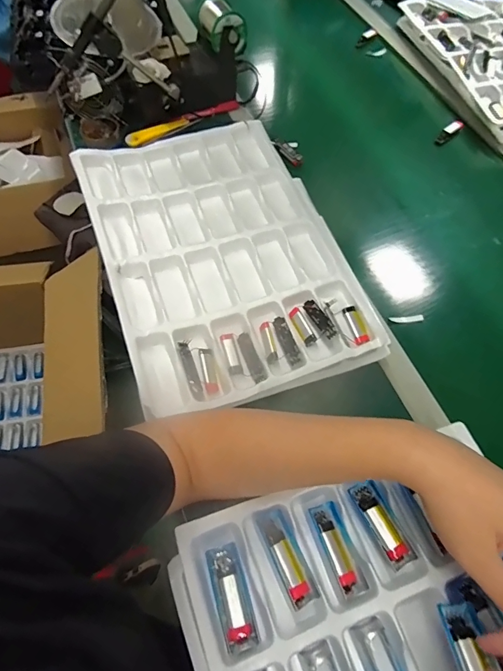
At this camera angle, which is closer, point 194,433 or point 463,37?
point 194,433

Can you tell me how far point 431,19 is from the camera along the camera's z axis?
0.976 meters

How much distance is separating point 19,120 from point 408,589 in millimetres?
1733

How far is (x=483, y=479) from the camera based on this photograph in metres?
0.279

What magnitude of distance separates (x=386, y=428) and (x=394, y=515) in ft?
0.404

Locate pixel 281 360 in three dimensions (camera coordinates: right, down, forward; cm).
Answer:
(3.7, 3.1, 49.8)

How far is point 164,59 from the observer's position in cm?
72.0

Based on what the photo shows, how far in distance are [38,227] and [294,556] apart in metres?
1.363

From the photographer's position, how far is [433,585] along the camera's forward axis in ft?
1.136

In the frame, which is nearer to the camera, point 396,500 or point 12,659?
point 12,659

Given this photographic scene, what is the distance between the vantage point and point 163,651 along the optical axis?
1.084 ft

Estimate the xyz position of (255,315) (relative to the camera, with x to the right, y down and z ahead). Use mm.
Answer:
(5, -26, 533)

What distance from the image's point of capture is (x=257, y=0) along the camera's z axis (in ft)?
4.287

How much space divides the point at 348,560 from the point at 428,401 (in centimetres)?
23.6

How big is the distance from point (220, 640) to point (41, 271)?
3.549ft

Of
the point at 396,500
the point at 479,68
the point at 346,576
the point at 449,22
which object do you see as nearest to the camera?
the point at 346,576

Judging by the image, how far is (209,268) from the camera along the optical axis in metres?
0.569

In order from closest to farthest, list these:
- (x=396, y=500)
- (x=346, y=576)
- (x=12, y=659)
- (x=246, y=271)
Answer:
(x=12, y=659)
(x=346, y=576)
(x=396, y=500)
(x=246, y=271)

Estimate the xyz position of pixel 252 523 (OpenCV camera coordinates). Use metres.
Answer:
(0.001, 0.178, 0.372)

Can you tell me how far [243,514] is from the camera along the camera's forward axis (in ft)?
1.228

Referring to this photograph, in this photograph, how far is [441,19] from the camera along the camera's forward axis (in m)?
0.971

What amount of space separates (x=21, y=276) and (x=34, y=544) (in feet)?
3.662

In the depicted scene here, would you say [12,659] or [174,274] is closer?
[12,659]
